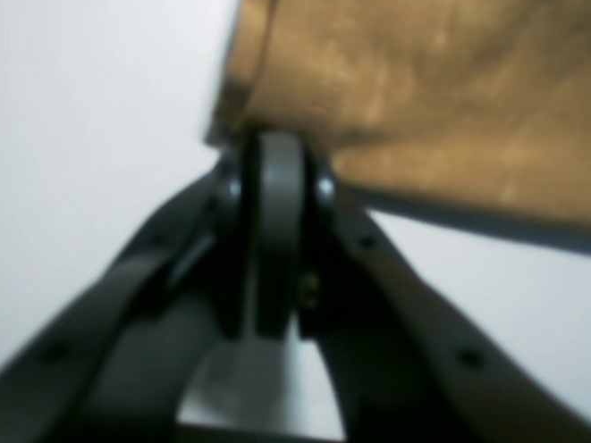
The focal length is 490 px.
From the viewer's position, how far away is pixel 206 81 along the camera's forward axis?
114 millimetres

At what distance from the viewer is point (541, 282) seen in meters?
0.142

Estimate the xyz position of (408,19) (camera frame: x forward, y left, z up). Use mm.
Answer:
(121, -28, 51)

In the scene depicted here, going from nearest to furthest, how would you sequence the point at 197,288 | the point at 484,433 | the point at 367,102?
the point at 484,433
the point at 197,288
the point at 367,102

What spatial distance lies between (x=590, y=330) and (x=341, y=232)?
0.099m

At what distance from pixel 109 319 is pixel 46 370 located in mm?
10

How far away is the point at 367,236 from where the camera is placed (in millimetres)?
88

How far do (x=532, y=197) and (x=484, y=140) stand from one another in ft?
0.067

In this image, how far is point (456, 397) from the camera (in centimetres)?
5.7

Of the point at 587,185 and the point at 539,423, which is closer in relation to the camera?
the point at 539,423

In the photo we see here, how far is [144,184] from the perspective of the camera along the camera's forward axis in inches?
4.46

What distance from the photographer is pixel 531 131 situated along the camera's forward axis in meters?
0.137

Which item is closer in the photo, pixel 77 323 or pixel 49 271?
pixel 77 323

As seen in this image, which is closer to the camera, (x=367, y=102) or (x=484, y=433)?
(x=484, y=433)

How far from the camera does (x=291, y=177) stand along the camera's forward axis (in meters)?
0.093

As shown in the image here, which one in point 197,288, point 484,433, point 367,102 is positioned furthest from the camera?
point 367,102

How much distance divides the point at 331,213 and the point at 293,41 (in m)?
0.047

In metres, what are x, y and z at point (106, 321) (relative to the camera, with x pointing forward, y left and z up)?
(0.065, 0.026, -0.014)

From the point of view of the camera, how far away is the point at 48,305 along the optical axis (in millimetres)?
111

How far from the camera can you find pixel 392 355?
70mm

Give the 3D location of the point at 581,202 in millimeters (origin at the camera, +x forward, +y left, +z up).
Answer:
(138, -78, 5)

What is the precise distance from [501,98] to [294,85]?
0.190ft
